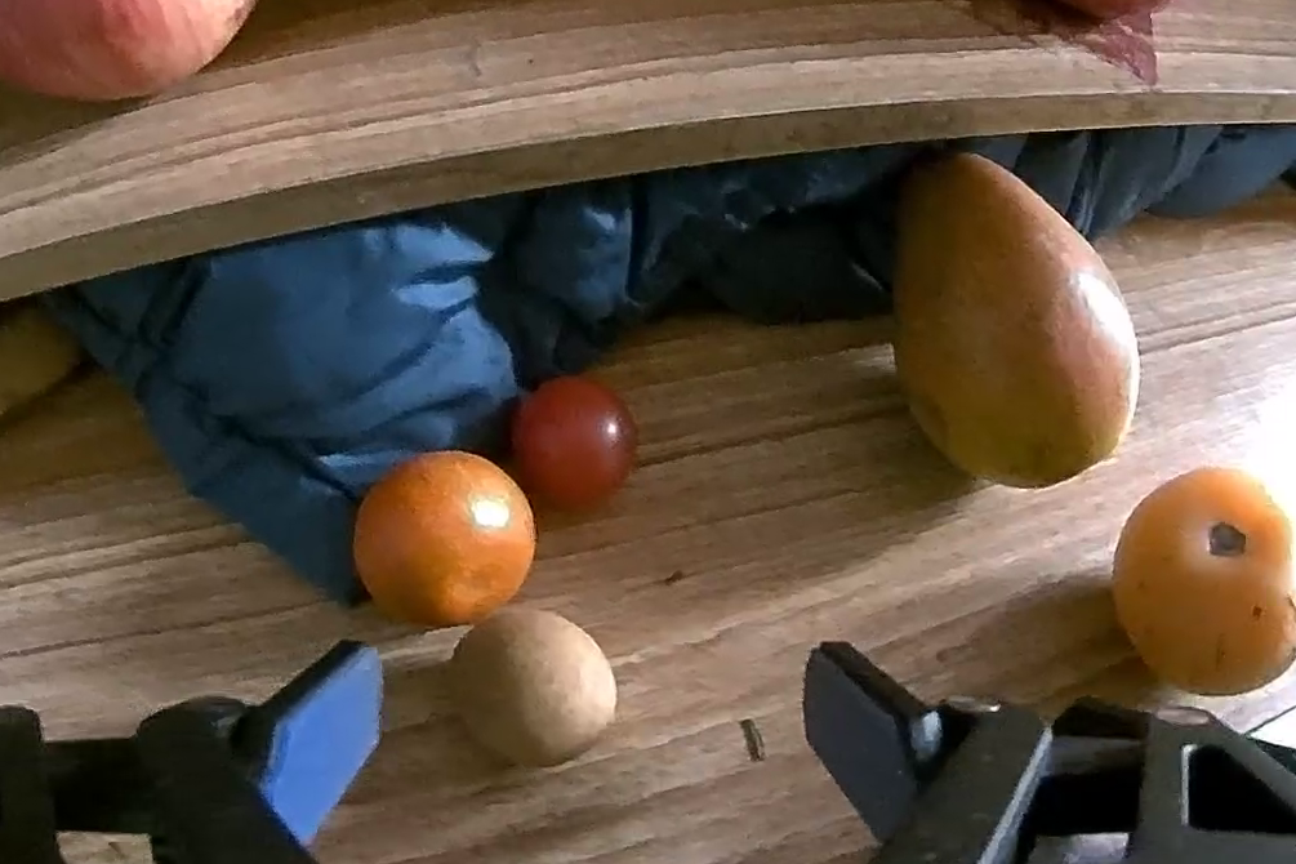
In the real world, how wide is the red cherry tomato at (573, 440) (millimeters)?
25 mm
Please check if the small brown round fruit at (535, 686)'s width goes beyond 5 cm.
no
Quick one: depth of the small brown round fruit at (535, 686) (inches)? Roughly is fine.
I'd estimate 6 in.
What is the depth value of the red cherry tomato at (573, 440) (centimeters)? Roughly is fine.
Looks like 19 cm.
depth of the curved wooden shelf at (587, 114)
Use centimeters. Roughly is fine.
I'd estimate 16 cm.
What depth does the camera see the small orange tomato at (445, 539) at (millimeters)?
165 mm, roughly.
